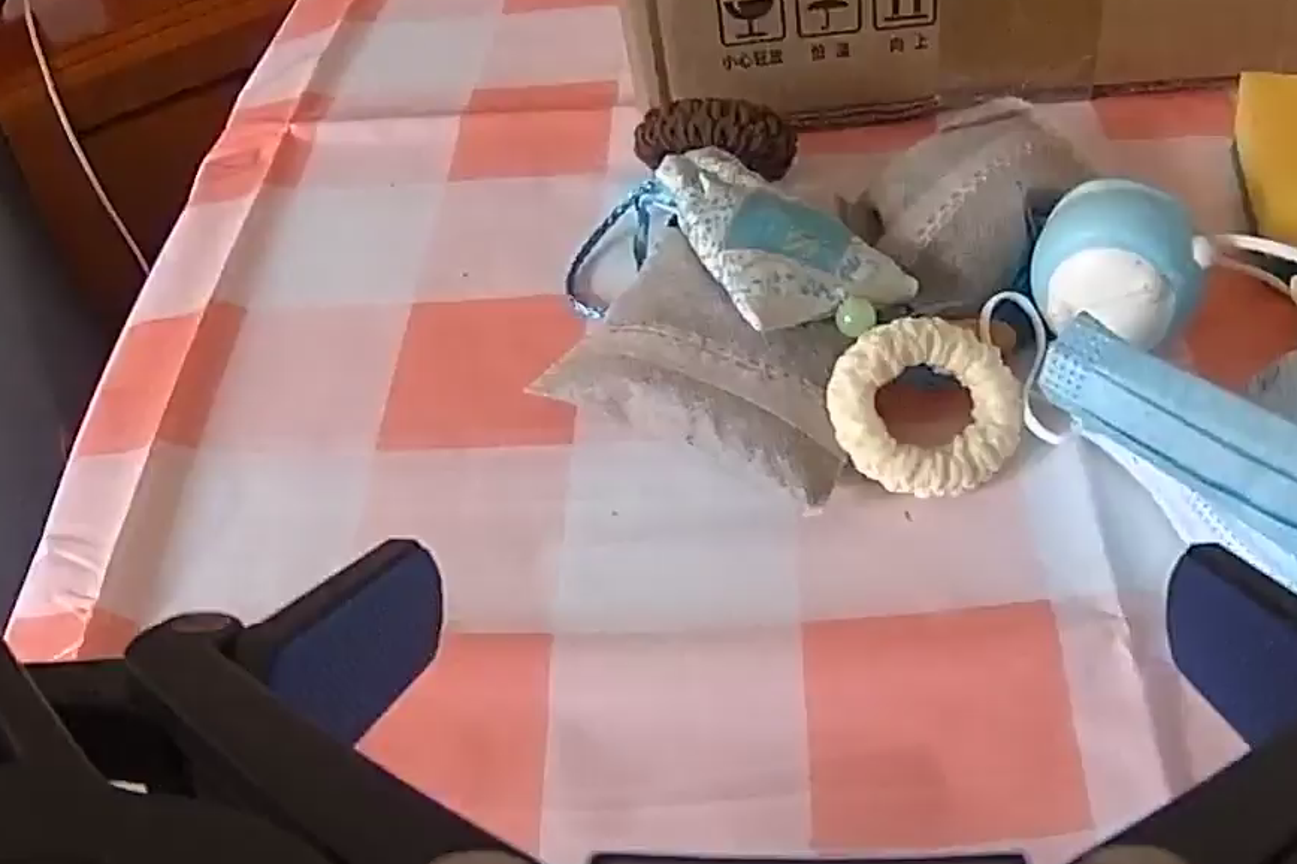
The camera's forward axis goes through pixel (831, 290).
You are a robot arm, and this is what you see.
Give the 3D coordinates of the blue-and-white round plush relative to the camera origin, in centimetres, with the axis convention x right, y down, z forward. (7.6, -0.9, 26.5)
